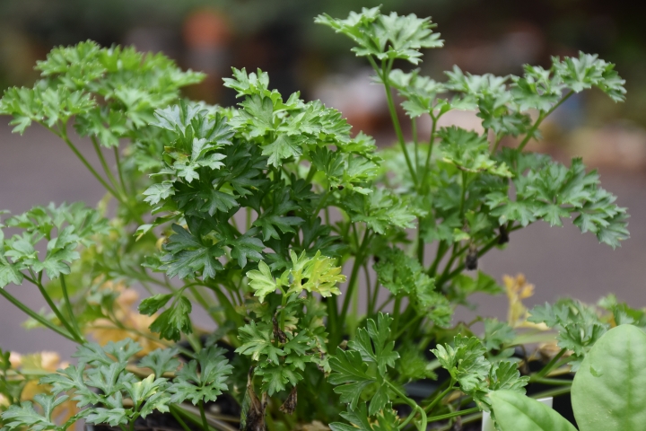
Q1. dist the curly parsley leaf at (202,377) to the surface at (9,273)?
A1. Close to 8.3 centimeters.

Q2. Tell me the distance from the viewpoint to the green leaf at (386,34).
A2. Roughly 38.3 centimeters.

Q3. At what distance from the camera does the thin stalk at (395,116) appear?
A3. About 39.3 centimeters from the camera.

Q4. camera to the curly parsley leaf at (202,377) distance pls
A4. 35.8 centimeters or so.

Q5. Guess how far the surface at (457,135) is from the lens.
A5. Roughly 39.7 centimeters from the viewpoint.

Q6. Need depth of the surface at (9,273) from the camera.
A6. Depth: 35.7 centimeters.

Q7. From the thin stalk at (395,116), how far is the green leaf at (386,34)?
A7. It's about 3.4 centimeters.

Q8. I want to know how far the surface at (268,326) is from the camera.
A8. It's 34.9 centimeters away.

